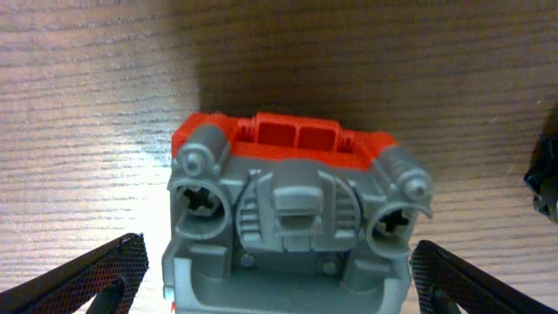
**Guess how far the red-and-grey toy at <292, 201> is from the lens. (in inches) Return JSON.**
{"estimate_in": 2.2}

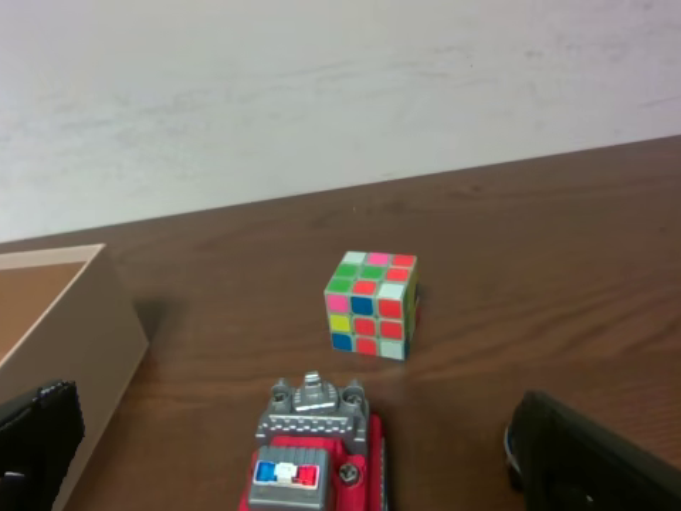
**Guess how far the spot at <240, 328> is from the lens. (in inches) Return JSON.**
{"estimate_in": 15.2}

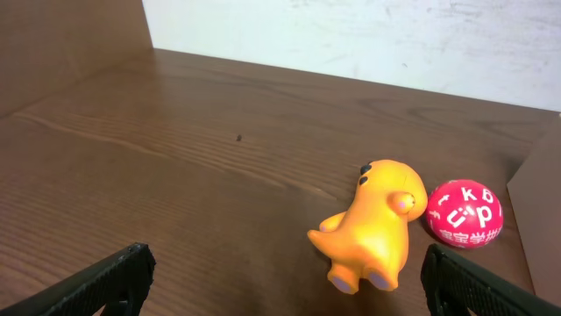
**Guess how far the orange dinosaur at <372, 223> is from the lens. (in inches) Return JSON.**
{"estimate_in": 8.6}

